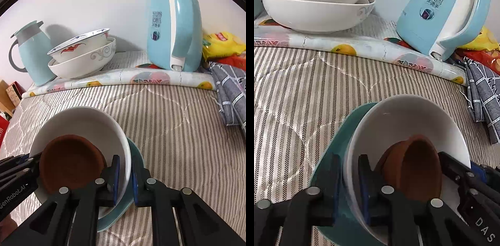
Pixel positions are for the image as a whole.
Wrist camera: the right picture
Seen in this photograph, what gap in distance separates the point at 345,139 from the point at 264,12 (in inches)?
12.79

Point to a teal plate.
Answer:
(335, 146)

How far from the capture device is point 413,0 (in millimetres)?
252

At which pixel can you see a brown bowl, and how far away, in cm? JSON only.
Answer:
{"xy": [413, 169], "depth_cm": 13.6}

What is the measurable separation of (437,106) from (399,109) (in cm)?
3.7

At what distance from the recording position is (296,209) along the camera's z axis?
59 mm

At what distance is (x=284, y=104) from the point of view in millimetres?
163

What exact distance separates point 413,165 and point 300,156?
0.359 feet

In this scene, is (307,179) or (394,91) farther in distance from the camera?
(394,91)

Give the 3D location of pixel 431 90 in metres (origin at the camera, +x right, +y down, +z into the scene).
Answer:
(0.103, -0.059, 0.282)

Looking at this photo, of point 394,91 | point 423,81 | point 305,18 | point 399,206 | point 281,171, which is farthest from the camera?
point 423,81

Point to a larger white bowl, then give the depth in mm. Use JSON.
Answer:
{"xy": [316, 12], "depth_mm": 156}

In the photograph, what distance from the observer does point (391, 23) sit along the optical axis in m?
0.351

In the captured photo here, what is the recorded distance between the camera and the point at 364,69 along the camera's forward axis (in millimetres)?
235

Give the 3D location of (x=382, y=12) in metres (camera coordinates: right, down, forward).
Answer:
(0.027, -0.283, 0.347)

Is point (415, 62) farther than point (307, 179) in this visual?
Yes

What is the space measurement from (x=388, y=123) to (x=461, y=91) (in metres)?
0.283

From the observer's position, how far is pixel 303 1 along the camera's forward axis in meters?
0.135

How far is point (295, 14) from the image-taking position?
15.2 centimetres

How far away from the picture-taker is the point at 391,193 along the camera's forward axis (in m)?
0.078

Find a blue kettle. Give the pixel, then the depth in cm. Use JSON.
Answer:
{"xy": [442, 12], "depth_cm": 22.7}
